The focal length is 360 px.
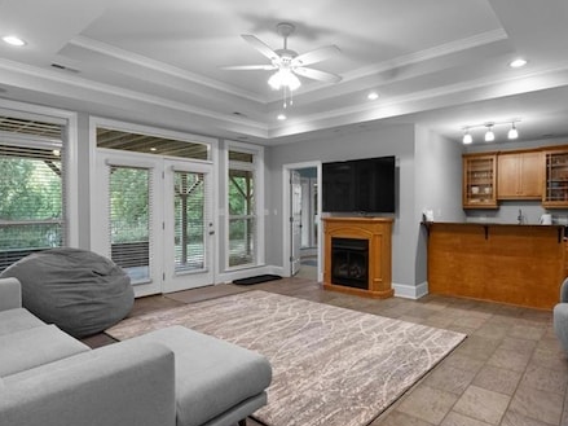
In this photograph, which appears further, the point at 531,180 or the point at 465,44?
the point at 531,180

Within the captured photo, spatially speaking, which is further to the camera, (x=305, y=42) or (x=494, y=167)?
(x=494, y=167)

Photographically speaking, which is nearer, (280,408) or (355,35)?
(280,408)

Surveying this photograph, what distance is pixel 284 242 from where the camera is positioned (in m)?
6.79

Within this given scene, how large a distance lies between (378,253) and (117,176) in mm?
3784

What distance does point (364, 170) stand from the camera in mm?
5302

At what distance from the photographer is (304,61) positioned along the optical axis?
3021 millimetres

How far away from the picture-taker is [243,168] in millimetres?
6668

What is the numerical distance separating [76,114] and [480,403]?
5.26 m

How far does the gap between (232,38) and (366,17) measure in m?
1.24

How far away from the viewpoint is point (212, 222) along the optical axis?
6.13m

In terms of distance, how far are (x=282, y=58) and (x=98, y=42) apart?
5.92 ft

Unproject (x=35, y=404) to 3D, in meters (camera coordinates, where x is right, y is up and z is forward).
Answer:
(-0.83, -0.65, 1.34)

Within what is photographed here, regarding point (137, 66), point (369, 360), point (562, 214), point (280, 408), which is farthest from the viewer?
point (562, 214)

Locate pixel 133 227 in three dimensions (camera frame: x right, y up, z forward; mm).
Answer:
(-2058, -197, 5323)

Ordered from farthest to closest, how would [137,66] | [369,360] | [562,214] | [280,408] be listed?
[562,214]
[137,66]
[369,360]
[280,408]

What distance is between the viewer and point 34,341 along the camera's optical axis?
2471 mm

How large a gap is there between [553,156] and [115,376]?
22.1 feet

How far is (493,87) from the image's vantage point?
11.6 ft

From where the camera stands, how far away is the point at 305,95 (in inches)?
184

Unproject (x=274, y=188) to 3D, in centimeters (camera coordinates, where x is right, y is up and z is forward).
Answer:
(-13, 48, 695)

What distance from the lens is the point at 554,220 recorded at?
5.59 m

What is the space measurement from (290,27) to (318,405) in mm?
2926
